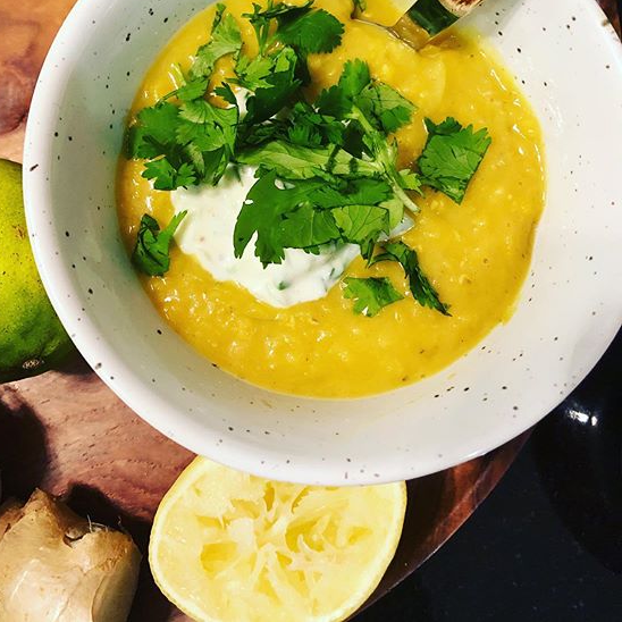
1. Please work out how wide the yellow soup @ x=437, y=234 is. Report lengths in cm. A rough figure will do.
11 cm
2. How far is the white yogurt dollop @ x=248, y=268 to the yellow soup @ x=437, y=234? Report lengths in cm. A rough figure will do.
5 cm
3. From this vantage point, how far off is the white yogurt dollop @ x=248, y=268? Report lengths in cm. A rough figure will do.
35 cm
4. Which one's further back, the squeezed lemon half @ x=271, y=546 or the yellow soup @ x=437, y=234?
the squeezed lemon half
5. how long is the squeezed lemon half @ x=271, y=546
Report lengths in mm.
69 mm
